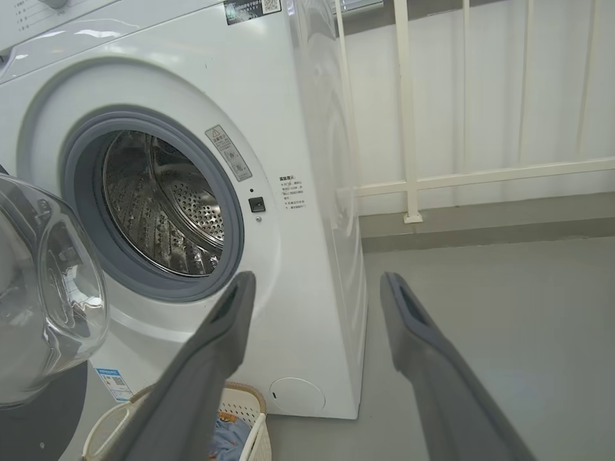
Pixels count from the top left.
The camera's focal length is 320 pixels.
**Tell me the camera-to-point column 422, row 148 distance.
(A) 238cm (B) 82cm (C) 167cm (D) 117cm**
(D)

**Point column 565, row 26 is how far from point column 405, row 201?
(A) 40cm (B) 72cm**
(B)

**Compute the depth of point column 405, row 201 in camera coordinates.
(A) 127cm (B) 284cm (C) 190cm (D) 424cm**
(A)

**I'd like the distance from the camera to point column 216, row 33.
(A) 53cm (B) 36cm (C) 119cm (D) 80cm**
(B)

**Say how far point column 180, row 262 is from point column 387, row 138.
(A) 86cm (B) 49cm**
(A)

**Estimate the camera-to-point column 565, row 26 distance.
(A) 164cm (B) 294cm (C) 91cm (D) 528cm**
(C)

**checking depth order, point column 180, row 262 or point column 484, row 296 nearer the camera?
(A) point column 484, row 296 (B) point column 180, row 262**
(B)

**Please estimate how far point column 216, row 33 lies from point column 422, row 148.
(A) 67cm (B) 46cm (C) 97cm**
(C)

